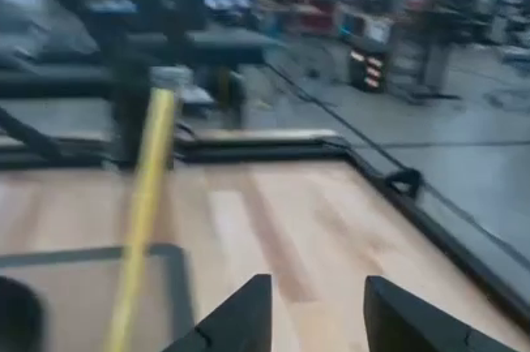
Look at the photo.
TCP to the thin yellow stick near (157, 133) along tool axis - 4.3in
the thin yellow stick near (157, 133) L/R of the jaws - Left
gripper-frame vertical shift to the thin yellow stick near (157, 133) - Up 0.9in
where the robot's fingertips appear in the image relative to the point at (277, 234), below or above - Below
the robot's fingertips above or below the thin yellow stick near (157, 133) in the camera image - Below
